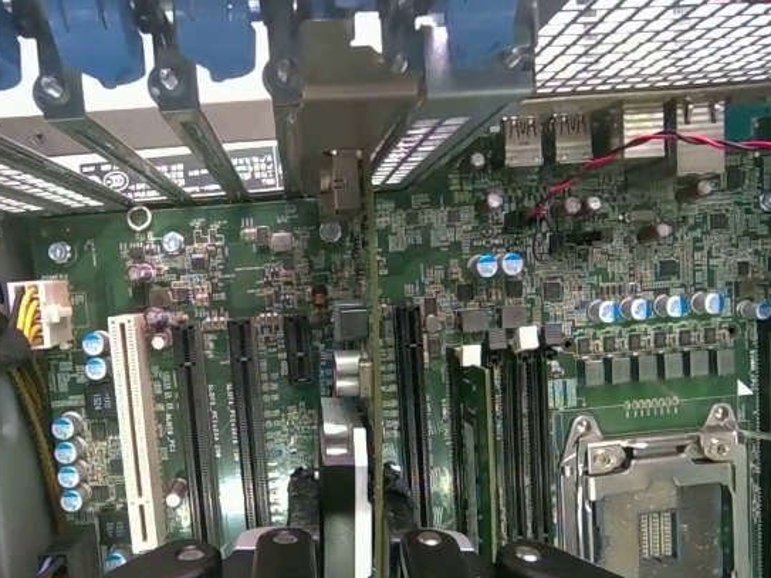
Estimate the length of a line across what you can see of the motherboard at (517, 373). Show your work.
True size ≈ 26.6 cm
Edge pixels: (75, 342), (759, 391)
Apparent size = √((759 - 75)² + (391 - 342)²) = 686 px
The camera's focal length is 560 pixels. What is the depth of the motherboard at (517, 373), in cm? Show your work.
Depth = focal length · true size / apparent size = 560 · 26.6 / 686 = 21.7 cm
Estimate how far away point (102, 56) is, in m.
0.088
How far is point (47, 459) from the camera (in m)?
0.207
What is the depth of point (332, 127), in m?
0.118
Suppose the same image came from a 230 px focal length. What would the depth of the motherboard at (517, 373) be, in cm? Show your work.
Depth = focal length · true size / apparent size = 230 · 26.6 / 686 = 8.9 cm
